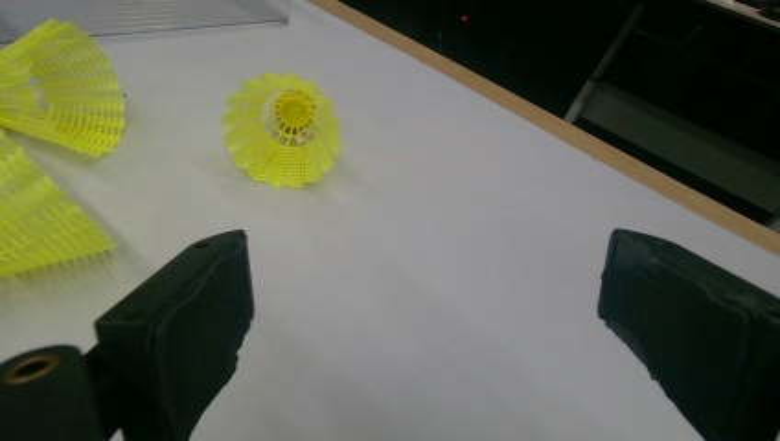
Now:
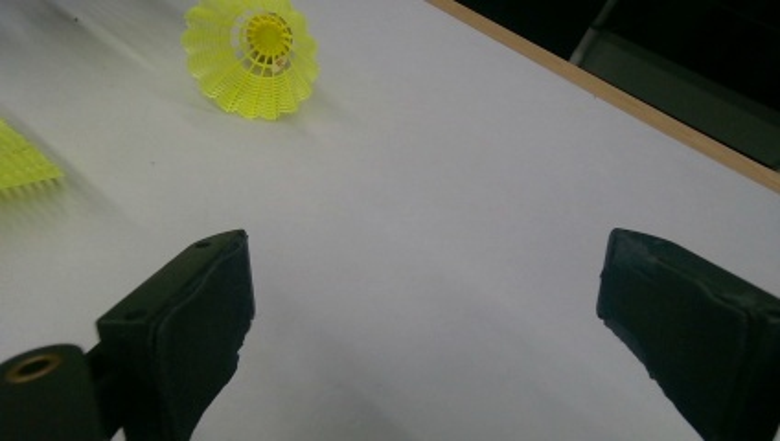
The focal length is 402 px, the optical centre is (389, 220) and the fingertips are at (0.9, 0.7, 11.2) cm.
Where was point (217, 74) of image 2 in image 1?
[249, 146]
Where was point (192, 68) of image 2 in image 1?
[227, 143]
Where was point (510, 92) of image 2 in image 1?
[512, 156]
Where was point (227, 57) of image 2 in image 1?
[258, 130]
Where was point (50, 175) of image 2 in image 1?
[104, 247]
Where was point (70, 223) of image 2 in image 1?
[118, 289]
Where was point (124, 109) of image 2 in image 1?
[167, 182]
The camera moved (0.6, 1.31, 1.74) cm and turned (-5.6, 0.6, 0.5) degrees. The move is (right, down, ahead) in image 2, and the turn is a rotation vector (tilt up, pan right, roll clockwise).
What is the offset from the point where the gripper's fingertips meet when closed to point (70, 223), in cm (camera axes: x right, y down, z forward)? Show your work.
In image 1: (118, 289)
Lens distortion: small
With the camera's turn undone = (118, 289) rotated by (5.6, -0.6, -0.5) degrees = (116, 252)
Shift in x = 116 - 70 = 46 px
Pixels from centre = 116 - 389 = -273 px
Depth = (focal length · move right - pixels from centre · move ahead) / shift = (402 · 0.6 - (-273) · 1.74) / 46 = (241.2 - (-475.02)) / 46 = 716.22 / 46 = 15.6 cm
Right of the camera = (x - centre x) · depth / focal length = (70 - 389) · 15.6 / 402 = -12.4 cm
Down from the camera = (y - centre y) · depth / focal length = (223 - 220) · 15.6 / 402 = 0.1 cm
From the fingertips = (right, down, depth) - fingertips = (-12.4, 0.1, 15.6) - (0.9, 0.7, 11.2) = (-13.3, -0.6, 4.4) cm
Between the fingers? no
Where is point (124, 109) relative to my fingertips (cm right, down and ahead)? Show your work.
In image 1: (167, 182)
Lens distortion: small
With the camera's turn undone = (167, 182) rotated by (5.6, -0.6, -0.5) degrees = (158, 144)
Shift in y = 144 - 109 = 35 px
Pixels from centre = 144 - 220 = -76 px
Depth = (focal length · move down - pixels from centre · move ahead) / shift = (402 · 1.31 - (-76) · 1.74) / 35 = (526.62 - (-132.24)) / 35 = 658.86 / 35 = 18.8 cm
Right of the camera ≈ -12.6 cm
Down from the camera ≈ -5.3 cm
From the fingertips = (right, down, depth) - fingertips = (-12.6, -5.3, 18.8) - (0.9, 0.7, 11.2) = (-13.5, -6.0, 7.6) cm
Between the fingers? no
